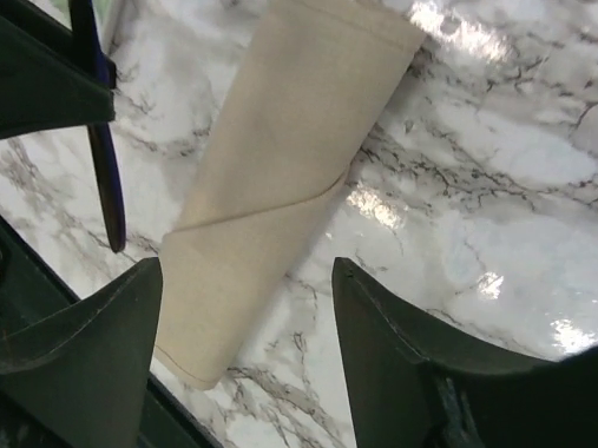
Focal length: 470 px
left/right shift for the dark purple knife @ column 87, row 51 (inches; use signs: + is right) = -2.2
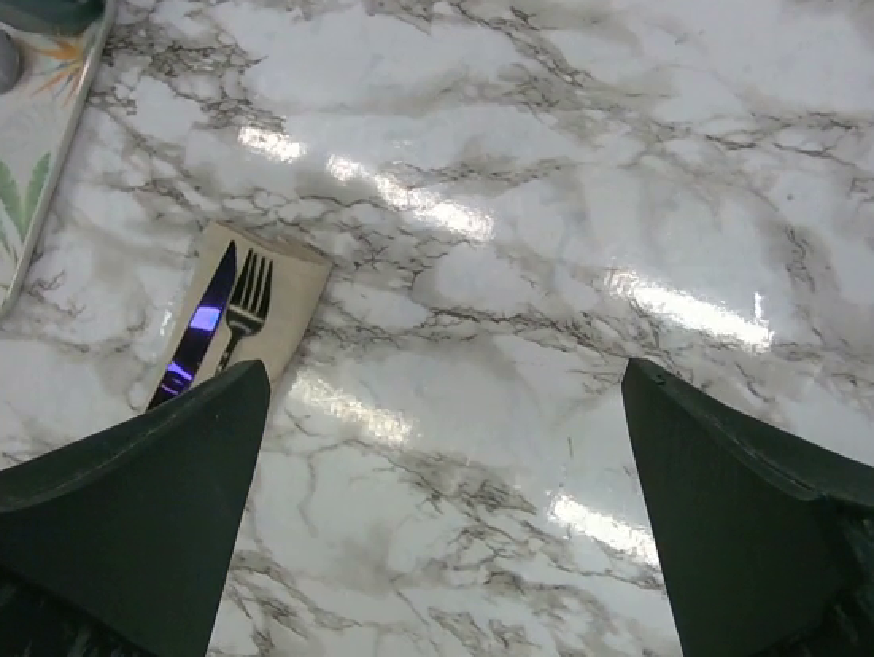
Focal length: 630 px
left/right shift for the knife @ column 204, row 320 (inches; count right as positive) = -6.8
